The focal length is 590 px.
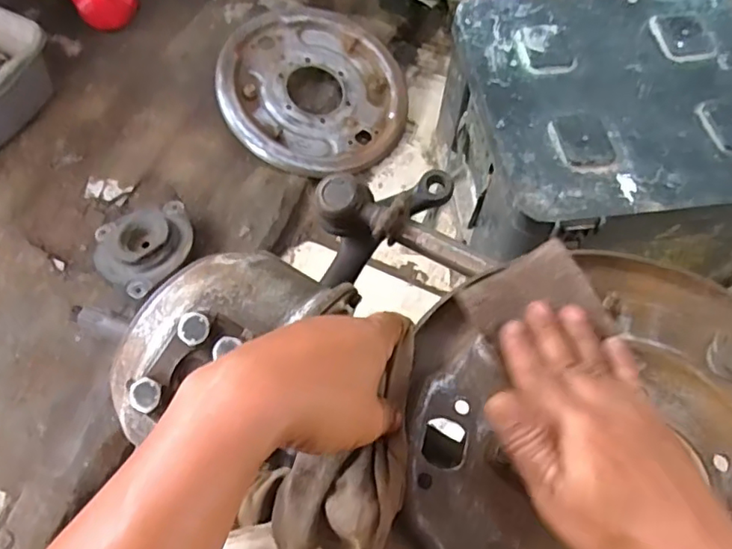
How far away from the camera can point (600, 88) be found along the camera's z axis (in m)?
0.70

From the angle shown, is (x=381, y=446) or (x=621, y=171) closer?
(x=381, y=446)

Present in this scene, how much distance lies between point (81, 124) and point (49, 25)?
0.719 ft

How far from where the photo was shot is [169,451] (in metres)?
0.23

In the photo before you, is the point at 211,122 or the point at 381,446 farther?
the point at 211,122

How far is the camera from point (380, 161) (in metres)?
0.92

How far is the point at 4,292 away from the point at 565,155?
2.416ft

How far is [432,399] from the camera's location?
0.36 m

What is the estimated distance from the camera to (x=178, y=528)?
225mm

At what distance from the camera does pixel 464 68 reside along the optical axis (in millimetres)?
740

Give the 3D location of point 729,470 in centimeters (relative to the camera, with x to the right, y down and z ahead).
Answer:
(21.2, 11.5, 34.7)

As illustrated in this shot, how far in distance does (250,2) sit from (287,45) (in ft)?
0.64

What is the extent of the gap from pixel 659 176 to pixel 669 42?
0.21m

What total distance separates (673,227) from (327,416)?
0.56 meters

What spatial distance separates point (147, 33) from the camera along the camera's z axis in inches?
39.76

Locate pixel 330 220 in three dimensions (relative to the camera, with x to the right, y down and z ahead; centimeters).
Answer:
(-2.9, -4.3, 46.8)

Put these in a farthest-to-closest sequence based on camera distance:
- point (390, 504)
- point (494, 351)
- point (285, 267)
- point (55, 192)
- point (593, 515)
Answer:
1. point (55, 192)
2. point (285, 267)
3. point (494, 351)
4. point (390, 504)
5. point (593, 515)

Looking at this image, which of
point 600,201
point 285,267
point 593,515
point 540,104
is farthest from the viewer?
point 540,104

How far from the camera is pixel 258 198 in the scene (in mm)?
851

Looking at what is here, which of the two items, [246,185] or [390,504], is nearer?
[390,504]

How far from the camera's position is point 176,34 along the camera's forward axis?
39.78 inches

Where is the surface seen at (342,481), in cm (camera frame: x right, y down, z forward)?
(-1.4, 11.9, 33.2)

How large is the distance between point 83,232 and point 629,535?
0.79 metres
